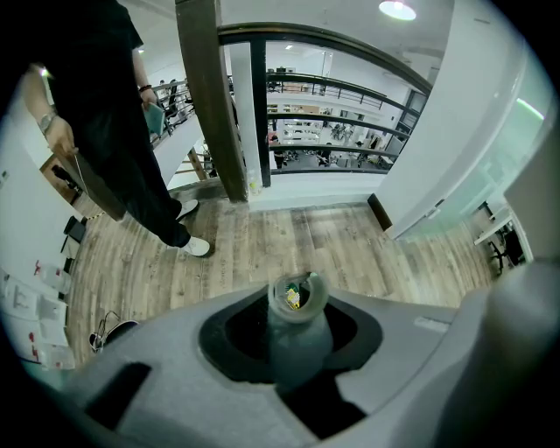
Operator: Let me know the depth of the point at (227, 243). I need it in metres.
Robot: 0.847 m
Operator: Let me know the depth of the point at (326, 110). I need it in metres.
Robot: 4.658 m
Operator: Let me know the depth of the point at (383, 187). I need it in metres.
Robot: 0.901 m
